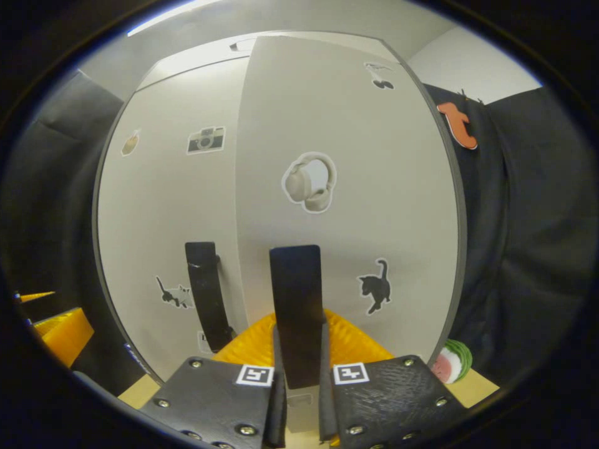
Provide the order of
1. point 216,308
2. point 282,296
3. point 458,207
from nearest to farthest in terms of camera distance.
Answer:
point 282,296 → point 216,308 → point 458,207

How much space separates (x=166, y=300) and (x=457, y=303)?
12.76 inches

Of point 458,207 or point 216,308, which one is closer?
point 216,308

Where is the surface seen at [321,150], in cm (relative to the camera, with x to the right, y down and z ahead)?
(1.8, -6.9, 15.3)

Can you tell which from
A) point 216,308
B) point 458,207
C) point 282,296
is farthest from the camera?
point 458,207

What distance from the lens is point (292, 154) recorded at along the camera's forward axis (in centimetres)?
15.2

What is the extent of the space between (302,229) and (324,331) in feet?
0.273

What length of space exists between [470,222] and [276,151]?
0.656 m

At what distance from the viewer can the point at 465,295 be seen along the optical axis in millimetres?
468

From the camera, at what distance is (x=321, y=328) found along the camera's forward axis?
0.343 feet

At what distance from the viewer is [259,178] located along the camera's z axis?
0.489ft

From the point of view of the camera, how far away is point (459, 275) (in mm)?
163

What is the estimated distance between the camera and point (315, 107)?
0.507ft

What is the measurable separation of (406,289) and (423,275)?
2.3 cm

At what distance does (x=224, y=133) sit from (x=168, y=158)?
0.065 m

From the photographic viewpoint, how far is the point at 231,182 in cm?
16.2

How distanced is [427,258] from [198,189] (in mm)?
222

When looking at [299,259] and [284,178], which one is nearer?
[299,259]

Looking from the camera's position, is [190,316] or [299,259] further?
[190,316]

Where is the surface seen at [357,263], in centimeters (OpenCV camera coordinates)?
(4.6, 3.5, 15.2)

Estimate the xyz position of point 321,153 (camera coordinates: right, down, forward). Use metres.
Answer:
(0.018, -0.066, 0.153)

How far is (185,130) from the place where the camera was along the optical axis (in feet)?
0.539

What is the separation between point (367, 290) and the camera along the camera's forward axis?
0.497ft
